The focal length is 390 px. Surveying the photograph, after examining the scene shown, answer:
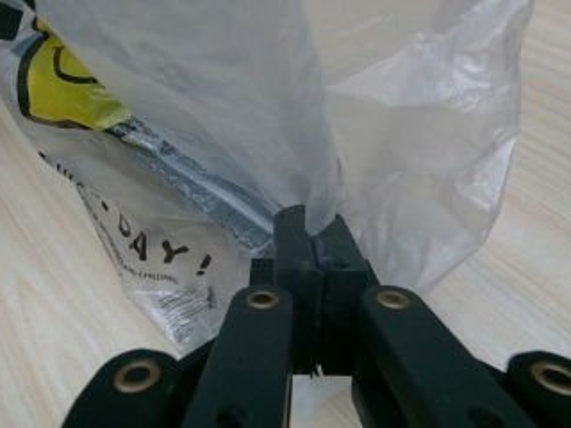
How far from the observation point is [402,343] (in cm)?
6.2

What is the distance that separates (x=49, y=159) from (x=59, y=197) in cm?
2.8

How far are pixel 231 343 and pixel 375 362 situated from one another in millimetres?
28

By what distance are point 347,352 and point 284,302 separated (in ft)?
0.066

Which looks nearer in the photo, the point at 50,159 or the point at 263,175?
the point at 263,175

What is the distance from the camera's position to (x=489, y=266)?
7.09 inches

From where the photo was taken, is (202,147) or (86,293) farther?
(86,293)

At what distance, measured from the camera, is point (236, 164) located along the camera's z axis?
160 mm

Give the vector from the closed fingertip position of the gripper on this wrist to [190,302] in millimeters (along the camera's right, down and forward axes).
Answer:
(-49, 34, 65)

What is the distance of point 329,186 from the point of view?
5.65 inches

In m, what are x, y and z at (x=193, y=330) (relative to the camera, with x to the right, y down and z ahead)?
(-0.041, 0.052, 0.172)

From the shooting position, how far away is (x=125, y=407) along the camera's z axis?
0.167ft

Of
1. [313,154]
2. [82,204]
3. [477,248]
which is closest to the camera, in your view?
[313,154]

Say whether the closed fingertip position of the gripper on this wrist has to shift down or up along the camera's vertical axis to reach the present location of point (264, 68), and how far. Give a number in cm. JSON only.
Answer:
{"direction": "up", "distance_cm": 6.7}

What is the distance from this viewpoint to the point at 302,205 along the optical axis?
13.2 centimetres

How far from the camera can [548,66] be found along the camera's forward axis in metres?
0.232

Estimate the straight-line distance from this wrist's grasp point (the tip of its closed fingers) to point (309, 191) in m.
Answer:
0.039

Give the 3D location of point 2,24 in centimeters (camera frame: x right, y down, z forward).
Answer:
(-15.9, -10.7, 21.0)

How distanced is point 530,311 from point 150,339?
0.168 meters

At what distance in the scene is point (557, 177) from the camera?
0.198 metres

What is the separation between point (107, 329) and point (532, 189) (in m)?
0.218

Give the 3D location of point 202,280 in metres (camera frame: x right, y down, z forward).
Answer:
(-0.039, 0.031, 0.180)

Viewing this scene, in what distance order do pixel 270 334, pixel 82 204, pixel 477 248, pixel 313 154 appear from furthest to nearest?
pixel 82 204, pixel 477 248, pixel 313 154, pixel 270 334

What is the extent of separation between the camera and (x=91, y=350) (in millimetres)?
176

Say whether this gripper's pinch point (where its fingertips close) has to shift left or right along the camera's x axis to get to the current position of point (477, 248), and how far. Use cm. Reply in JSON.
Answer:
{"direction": "right", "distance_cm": 8.5}

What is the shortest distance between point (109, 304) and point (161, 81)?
0.109 meters

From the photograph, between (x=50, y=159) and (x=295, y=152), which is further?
(x=50, y=159)
